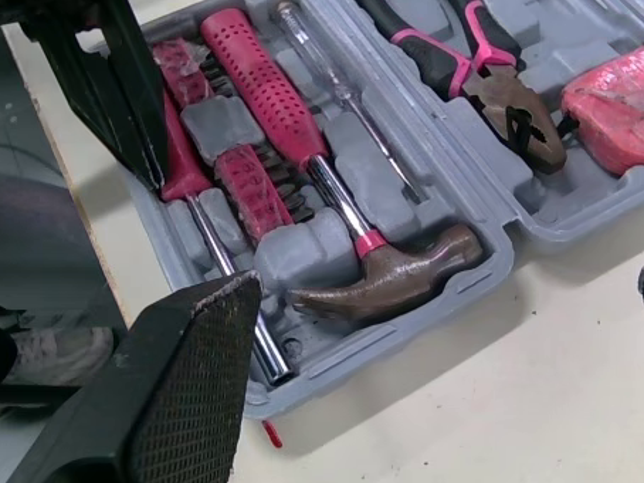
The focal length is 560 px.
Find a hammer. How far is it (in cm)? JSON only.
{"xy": [397, 283], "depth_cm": 20.9}
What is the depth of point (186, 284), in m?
0.211
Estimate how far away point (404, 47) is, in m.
0.266
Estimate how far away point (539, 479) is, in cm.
19.1
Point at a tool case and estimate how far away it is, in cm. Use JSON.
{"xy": [575, 10], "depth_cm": 27.8}
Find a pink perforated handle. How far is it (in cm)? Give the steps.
Position in the image: (268, 93)
Edges: (245, 100), (284, 74)
Apparent size = √((284 - 245)² + (100 - 74)²) = 47 px
Actual size ≈ 2.2 cm
Depth = focal length × actual size / apparent size = 560 × 2.2 / 47 = 26.2 cm
